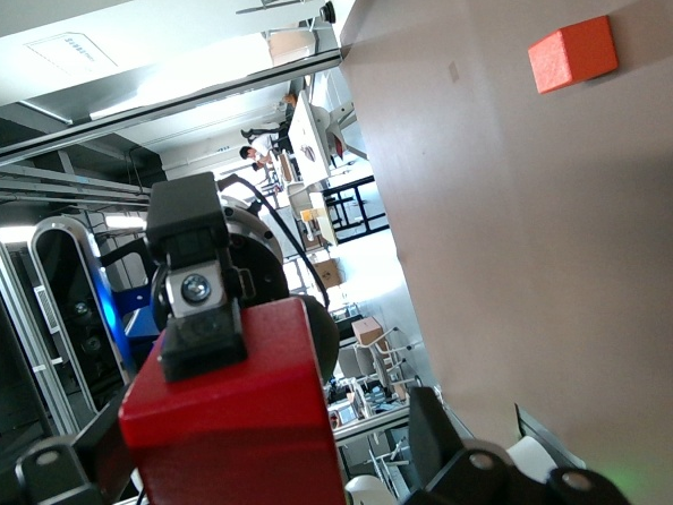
**Question:** how much to nudge the hand left or right for the red block at pixel <576, 52>
Report lengths in m. Digits only. Positive means left.
**Answer:** -0.251

**Question:** Distance from the jaw tips to the red block at pixel <576, 52> along the approach axis, in m? Digits only.
**Answer:** 0.252

